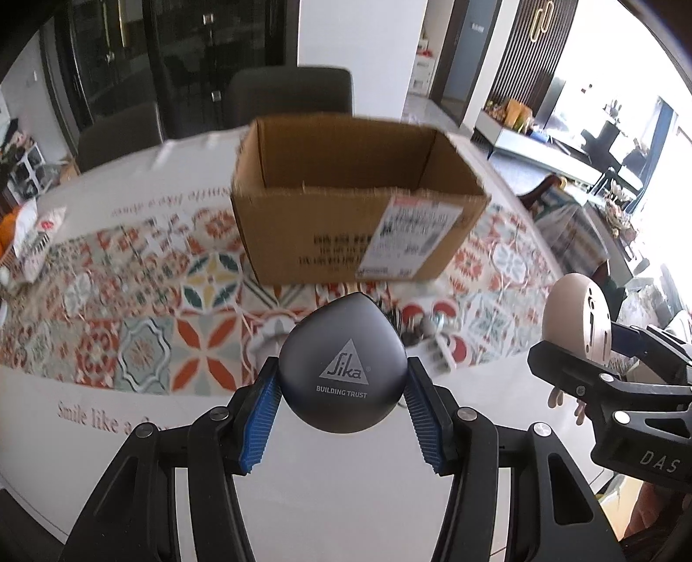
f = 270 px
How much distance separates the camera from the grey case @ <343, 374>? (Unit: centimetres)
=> I'd say 9.5cm.
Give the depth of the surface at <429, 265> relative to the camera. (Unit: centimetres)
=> 30.5cm, roughly.
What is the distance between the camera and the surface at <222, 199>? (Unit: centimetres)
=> 39.7cm, roughly.
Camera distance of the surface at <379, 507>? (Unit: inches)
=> The camera is 7.7in from the surface at <379, 507>.
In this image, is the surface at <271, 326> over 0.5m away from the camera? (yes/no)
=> no
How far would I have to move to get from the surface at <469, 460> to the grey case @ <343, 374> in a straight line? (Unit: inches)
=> 2.2in or so.
